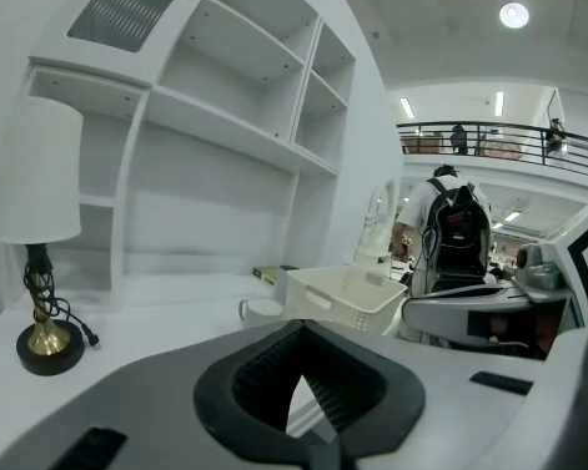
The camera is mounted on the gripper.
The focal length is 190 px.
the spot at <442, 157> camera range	304.0 centimeters
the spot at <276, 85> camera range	61.7 centimeters
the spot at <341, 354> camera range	7.0 centimeters
